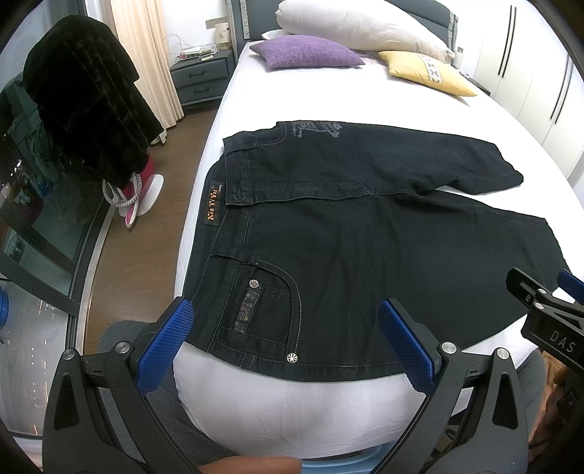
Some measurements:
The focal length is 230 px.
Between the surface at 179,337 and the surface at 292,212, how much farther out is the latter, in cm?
Roughly 22.8 cm.
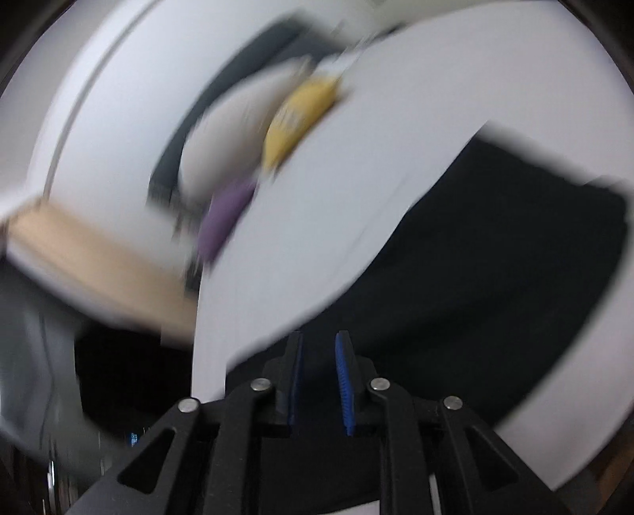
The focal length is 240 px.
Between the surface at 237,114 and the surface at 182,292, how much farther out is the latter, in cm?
Roughly 80.8 cm.
